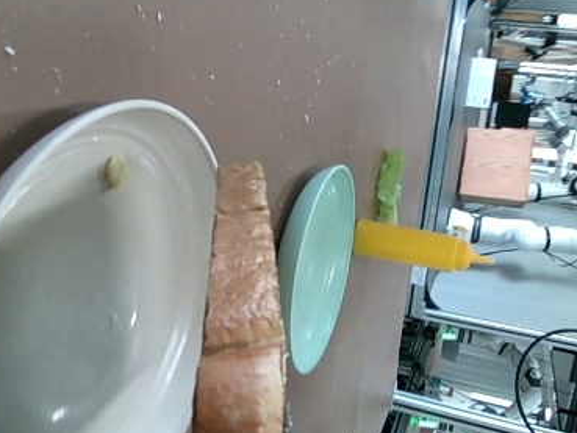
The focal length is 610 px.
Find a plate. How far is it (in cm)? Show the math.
Position in the image: (305, 318)
Opposite edges: (303, 373), (323, 170)
Apparent span = √((323 − 303)² + (373 − 170)²) = 204 px
True span ≈ 18.8 cm
Depth = focal length × true span ÷ apparent span = 610 × 18.8 ÷ 204 = 56.2 cm
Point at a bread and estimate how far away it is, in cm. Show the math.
Position in the image: (240, 375)
Opposite edges: (200, 363), (283, 366)
Apparent span = √((283 − 200)² + (366 − 363)²) = 83 px
True span ≈ 1.8 cm
Depth = focal length × true span ÷ apparent span = 610 × 1.8 ÷ 83 = 13.2 cm
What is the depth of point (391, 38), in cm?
83.2
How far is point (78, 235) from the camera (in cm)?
24.1
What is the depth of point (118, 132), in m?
0.247
